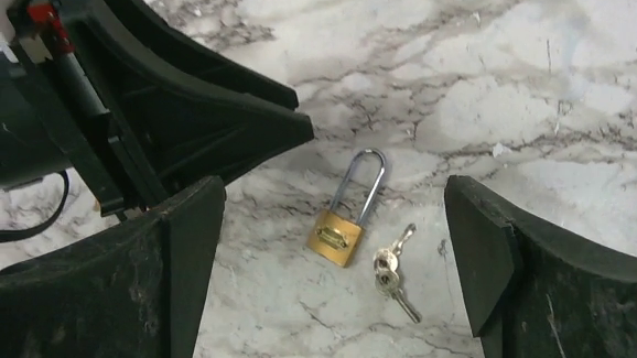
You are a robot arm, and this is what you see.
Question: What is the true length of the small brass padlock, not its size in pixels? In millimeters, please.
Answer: 74

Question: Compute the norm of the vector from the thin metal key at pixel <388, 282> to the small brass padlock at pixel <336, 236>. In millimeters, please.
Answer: 41

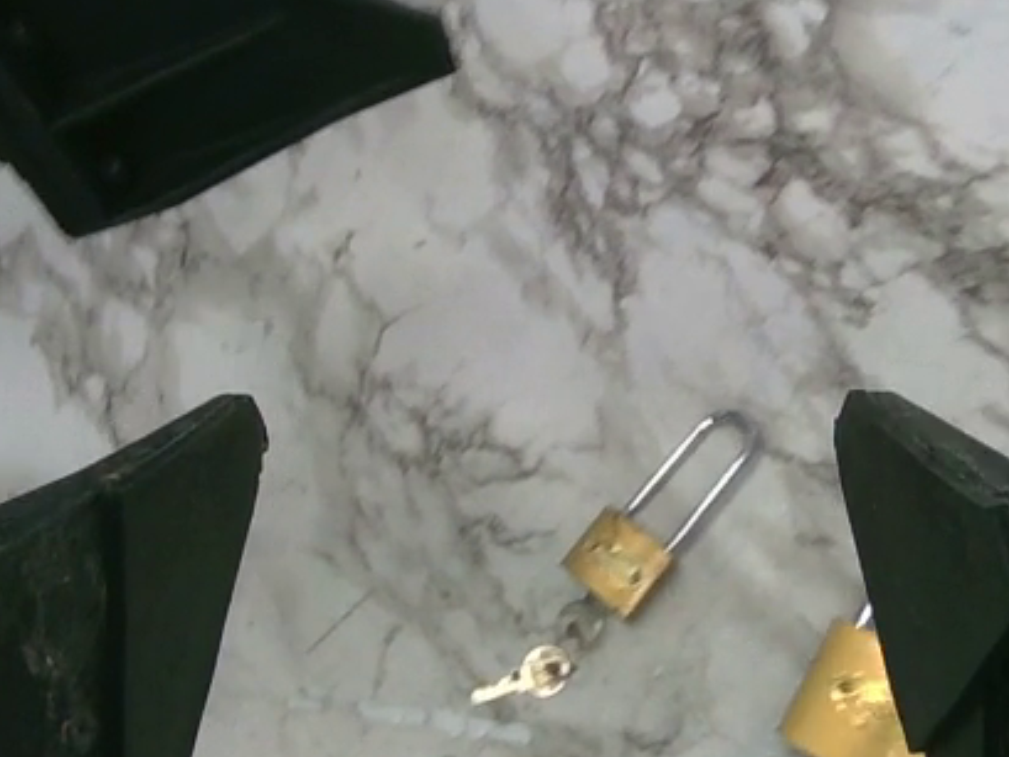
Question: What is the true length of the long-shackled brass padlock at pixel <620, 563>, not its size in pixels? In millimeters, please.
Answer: 80

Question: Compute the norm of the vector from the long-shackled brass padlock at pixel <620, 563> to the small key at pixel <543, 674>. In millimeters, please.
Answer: 45

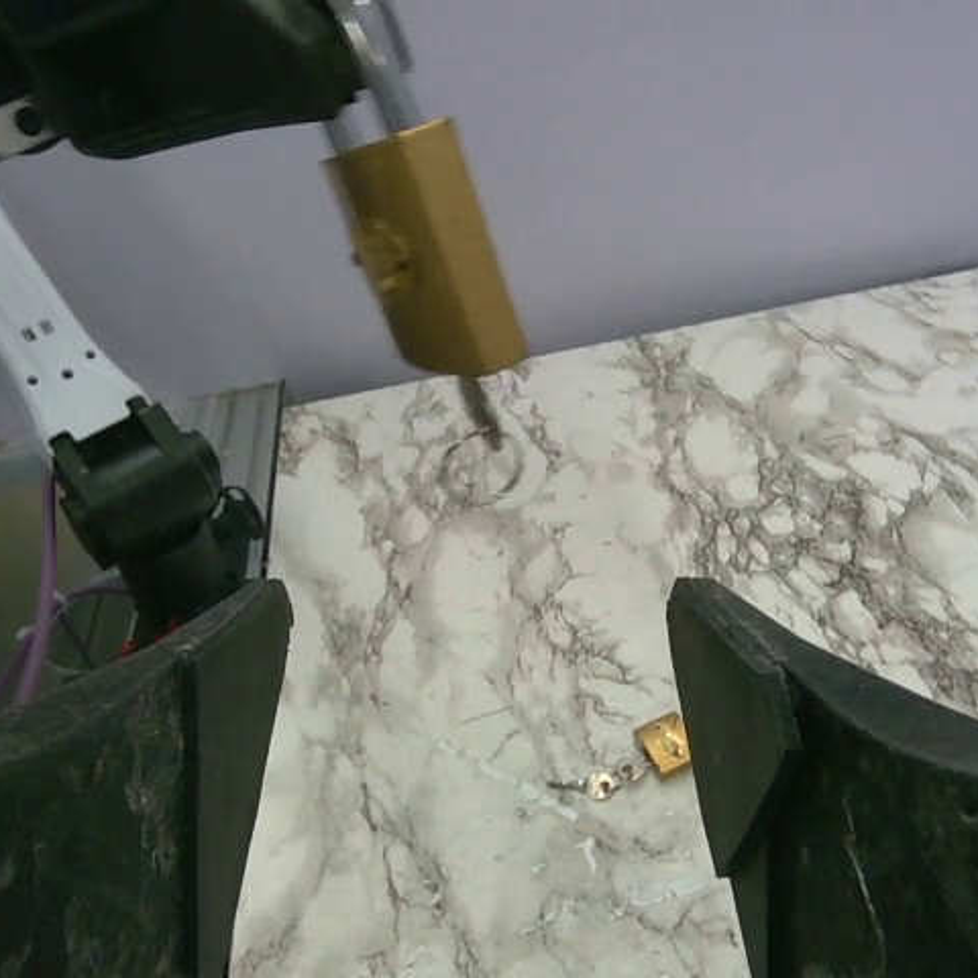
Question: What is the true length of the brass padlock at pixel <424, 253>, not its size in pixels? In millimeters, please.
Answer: 42

